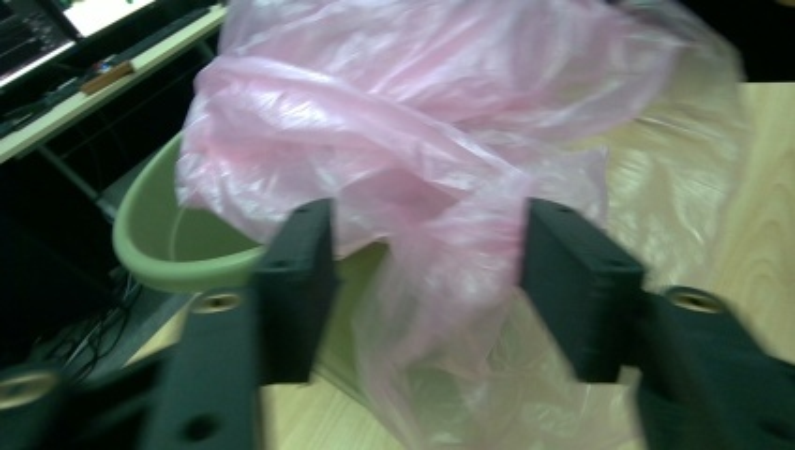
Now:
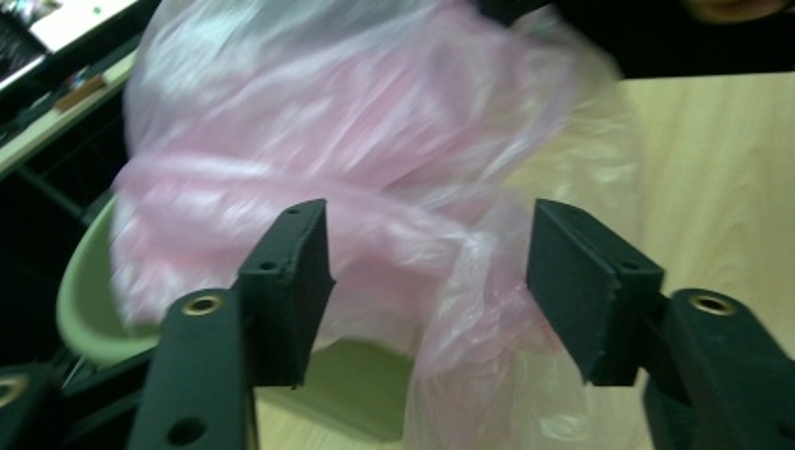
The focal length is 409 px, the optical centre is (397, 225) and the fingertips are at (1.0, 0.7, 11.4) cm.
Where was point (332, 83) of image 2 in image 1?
[404, 18]
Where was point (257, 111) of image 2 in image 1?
[331, 31]
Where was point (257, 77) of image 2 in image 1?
[337, 2]
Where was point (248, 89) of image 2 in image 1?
[328, 8]
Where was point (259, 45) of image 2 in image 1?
out of view
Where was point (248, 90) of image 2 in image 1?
[327, 9]
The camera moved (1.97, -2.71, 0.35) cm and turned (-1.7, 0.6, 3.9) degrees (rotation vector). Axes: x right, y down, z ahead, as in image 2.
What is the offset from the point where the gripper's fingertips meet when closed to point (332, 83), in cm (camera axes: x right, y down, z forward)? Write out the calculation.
Same point in image 1: (404, 18)
Lens distortion: small
With the camera's turn undone = (404, 18) rotated by (1.7, -0.6, -3.9) degrees = (385, 3)
Parallax in y = 3 - 83 = -80 px
Pixels from centre = 3 - 225 = -222 px
Depth = (focal length × move down - pixels from centre × move ahead) / parallax = (409 × (-2.71) - (-222) × 0.35) / (-80) = (-1108.39 - (-77.7)) / (-80) = -1030.69 / (-80) = 12.9 cm
Right of the camera = (x - centre x) × depth / focal length = (332 - 397) × 12.9 / 409 = -2.1 cm
Down from the camera = (y - centre y) × depth / focal length = (83 - 225) × 12.9 / 409 = -4.5 cm
From the fingertips = (right, down, depth) - fingertips = (-2.1, -4.5, 12.9) - (1.0, 0.7, 11.4) = (-3.1, -5.2, 1.5) cm
If I closed now, would that point be between the fingertips? no
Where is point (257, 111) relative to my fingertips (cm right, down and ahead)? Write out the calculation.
Same point in image 1: (331, 31)
Lens distortion: small
With the camera's turn undone = (331, 31) rotated by (1.7, -0.6, -3.9) degrees = (312, 21)
Parallax in y = 21 - 111 = -90 px
Pixels from centre = 21 - 225 = -204 px
Depth = (focal length × move down - pixels from centre × move ahead) / parallax = (409 × (-2.71) - (-204) × 0.35) / (-90) = (-1108.39 - (-71.4)) / (-90) = -1036.99 / (-90) = 11.5 cm
Right of the camera = (x - centre x) × depth / focal length = (257 - 397) × 11.5 / 409 = -3.9 cm
Down from the camera = (y - centre y) × depth / focal length = (111 - 225) × 11.5 / 409 = -3.2 cm
From the fingertips = (right, down, depth) - fingertips = (-3.9, -3.2, 11.5) - (1.0, 0.7, 11.4) = (-4.9, -3.9, 0.1) cm
If I closed now, would that point be between the fingertips? no
